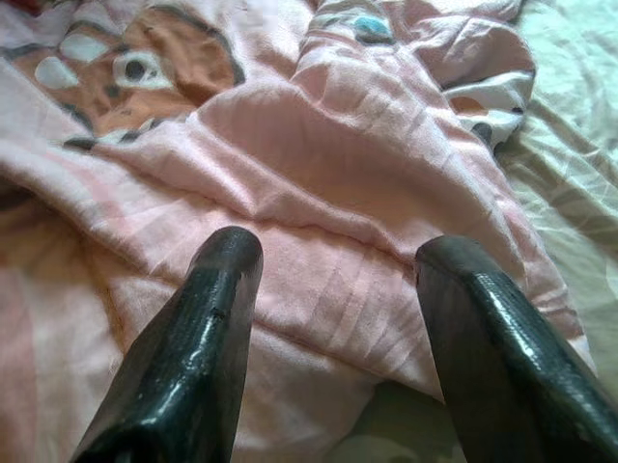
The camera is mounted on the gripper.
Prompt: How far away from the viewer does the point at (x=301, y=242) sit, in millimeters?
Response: Approximately 172mm.

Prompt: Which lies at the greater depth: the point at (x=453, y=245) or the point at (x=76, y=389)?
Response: The point at (x=76, y=389) lies farther out.

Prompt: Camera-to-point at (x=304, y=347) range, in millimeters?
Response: I'd say 149mm.

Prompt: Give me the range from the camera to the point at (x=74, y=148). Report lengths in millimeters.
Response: 181mm from the camera.

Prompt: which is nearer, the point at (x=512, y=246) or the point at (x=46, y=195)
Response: The point at (x=46, y=195) is closer to the camera.

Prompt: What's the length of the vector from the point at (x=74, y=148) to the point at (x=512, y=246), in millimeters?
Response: My estimate is 214mm.

